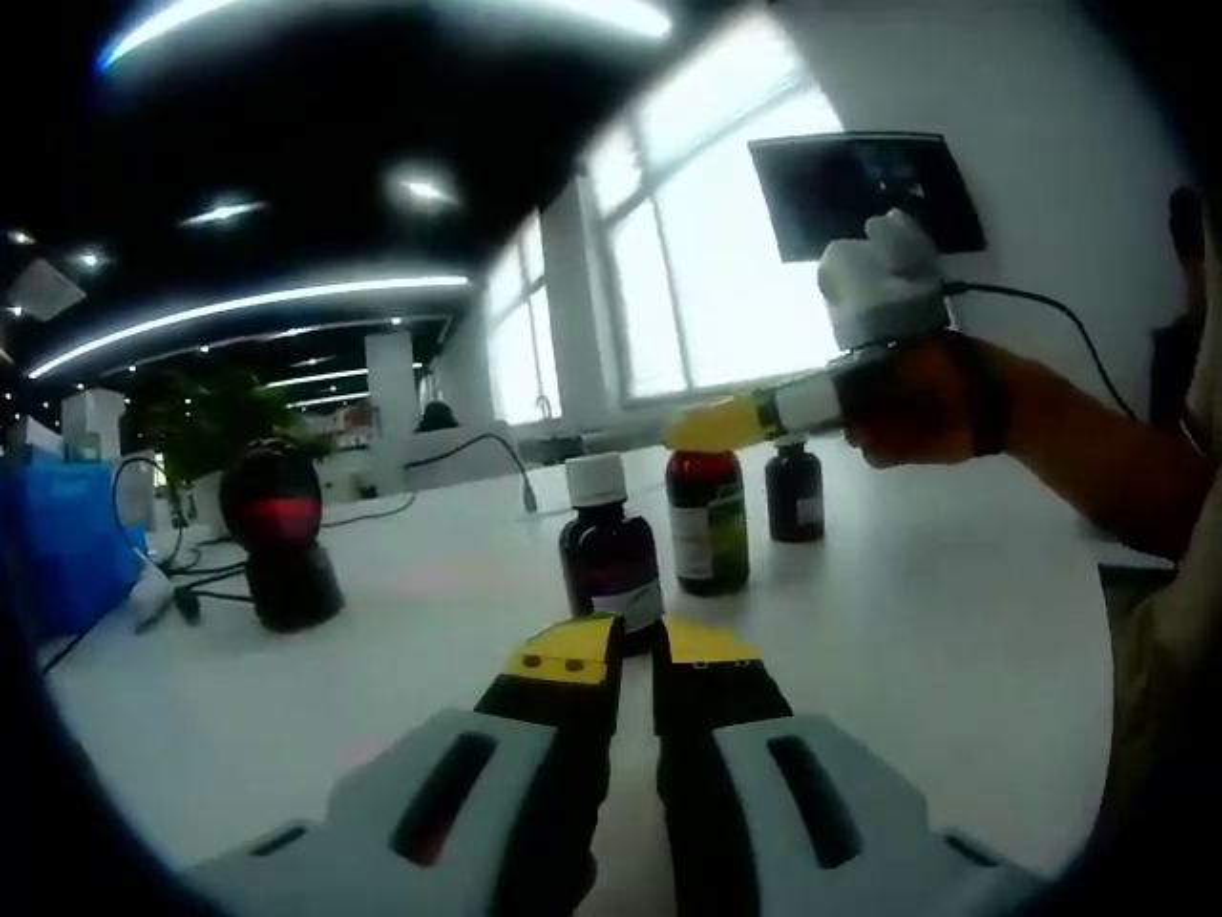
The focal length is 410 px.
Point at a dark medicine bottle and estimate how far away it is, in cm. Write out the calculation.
Position in the image: (608, 554)
Edges: (561, 562), (654, 549)
Size in pixels = √((654 − 561)² + (562 − 549)²) = 94 px
Physical size ≈ 4.4 cm
Depth = focal length × physical size / size in pixels = 410 × 4.4 / 94 = 19.2 cm
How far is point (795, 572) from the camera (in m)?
0.245
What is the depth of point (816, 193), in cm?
79.3
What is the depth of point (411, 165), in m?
1.922
